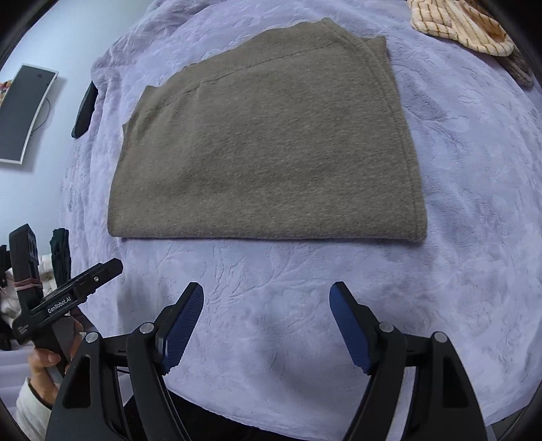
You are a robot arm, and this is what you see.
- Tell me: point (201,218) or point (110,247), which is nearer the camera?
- point (201,218)
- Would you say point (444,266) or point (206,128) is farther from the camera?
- point (206,128)
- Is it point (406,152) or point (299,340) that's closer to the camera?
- point (406,152)
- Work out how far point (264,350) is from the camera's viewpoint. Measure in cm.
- 17.7 centimeters
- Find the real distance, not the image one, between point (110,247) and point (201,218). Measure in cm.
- 25.7 centimeters
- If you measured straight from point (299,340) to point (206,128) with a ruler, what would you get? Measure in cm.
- 23.3 centimeters
